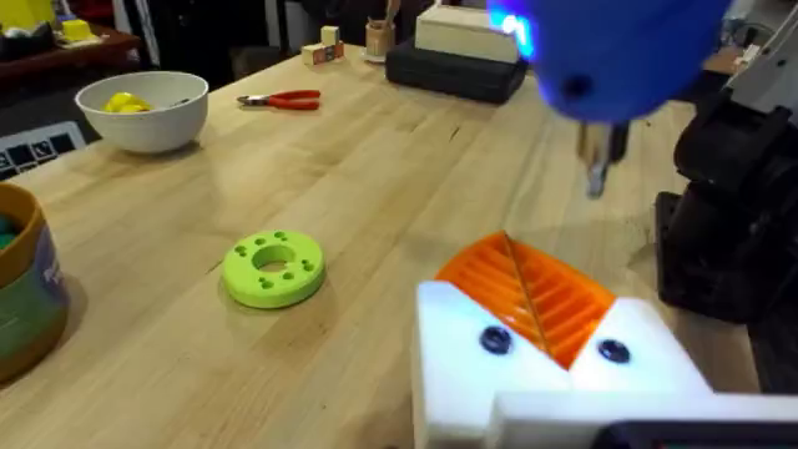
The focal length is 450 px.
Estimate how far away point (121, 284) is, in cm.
40.0
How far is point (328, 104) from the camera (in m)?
0.764
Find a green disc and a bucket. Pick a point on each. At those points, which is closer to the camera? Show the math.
Green disc: pixel (274, 268), depth ≈ 41.9 cm
Bucket: pixel (23, 281), depth ≈ 29.7 cm
Comparison: 29.7 < 41.9
Closer to the camera: bucket
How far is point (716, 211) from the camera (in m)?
0.412
